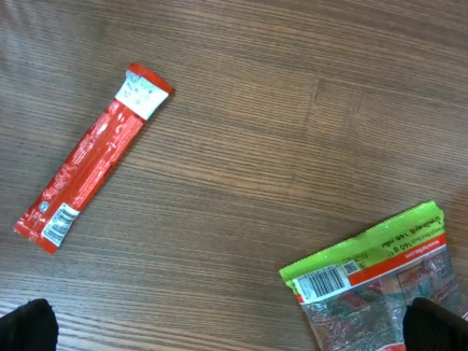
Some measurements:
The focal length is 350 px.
hand lateral shift for the red-and-white packet seen at (43, 225) = Left by 13.7 centimetres.
the red-and-white packet seen at (43, 225) distance along gripper axis = 14.7 centimetres.
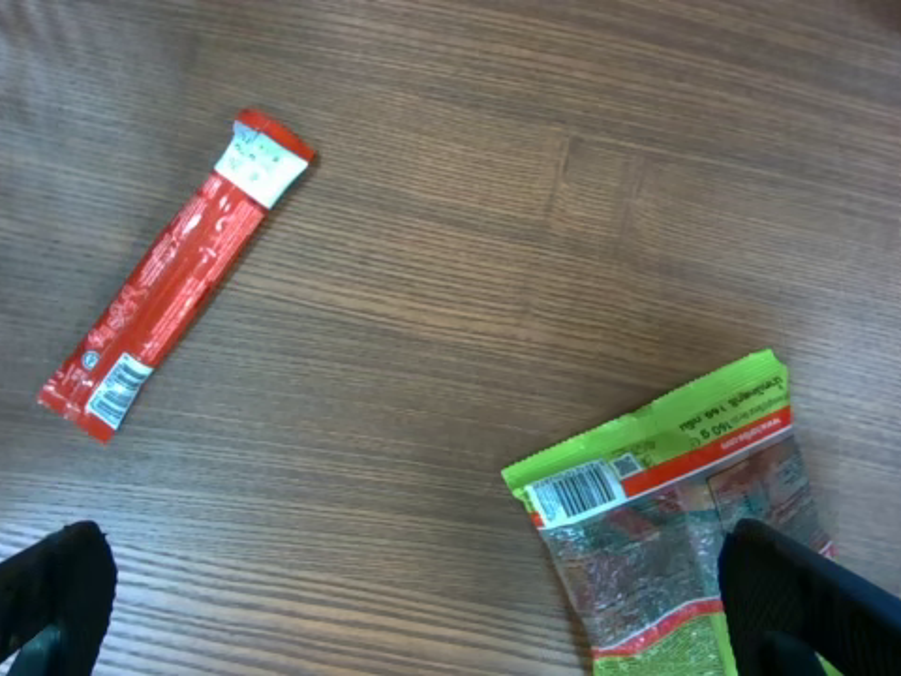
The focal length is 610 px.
hand lateral shift for the red-and-white packet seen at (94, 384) = Left by 13.5 centimetres.
the red-and-white packet distance along gripper axis = 14.7 centimetres.
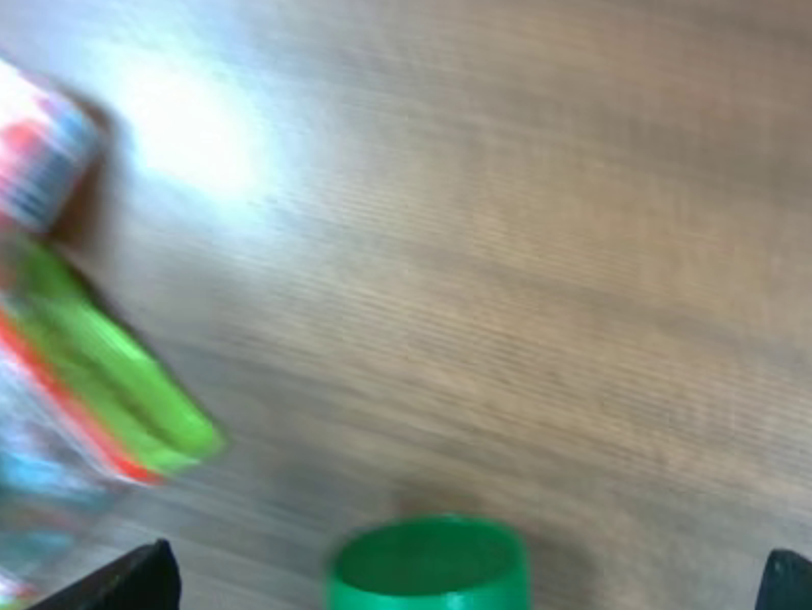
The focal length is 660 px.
hand lateral shift for the green lid = Left by 1.1 centimetres.
the green lid distance along gripper axis = 6.6 centimetres.
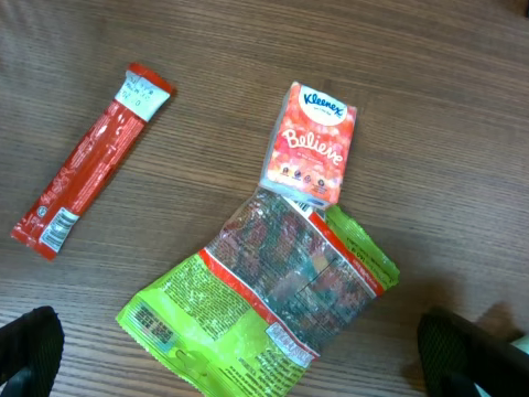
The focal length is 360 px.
hand lateral shift for the red stick packet seen at (41, 229) = Left by 14.2 centimetres.
the red stick packet seen at (41, 229) distance along gripper axis = 14.5 centimetres.
